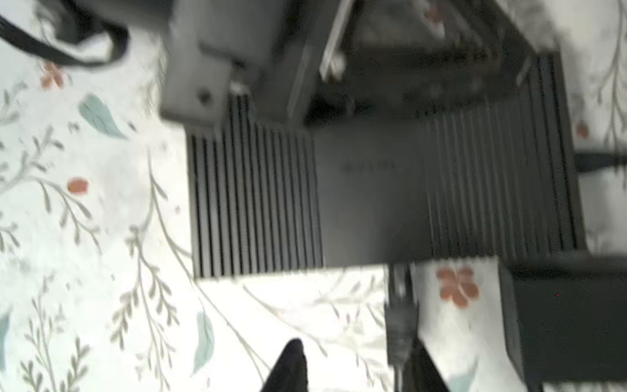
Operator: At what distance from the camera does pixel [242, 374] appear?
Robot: 7.1in from the camera.
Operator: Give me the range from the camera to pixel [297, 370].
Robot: Estimated at 3.4in.
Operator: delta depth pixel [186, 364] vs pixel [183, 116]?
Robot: Around 4.1in deeper.
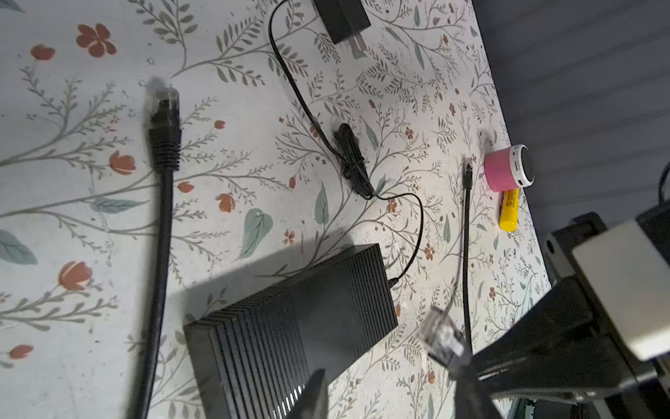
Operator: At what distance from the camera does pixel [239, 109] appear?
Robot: 9.7in from the camera.
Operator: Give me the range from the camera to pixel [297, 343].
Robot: Estimated at 8.8in.
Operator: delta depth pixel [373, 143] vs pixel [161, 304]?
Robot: Around 5.7in deeper.
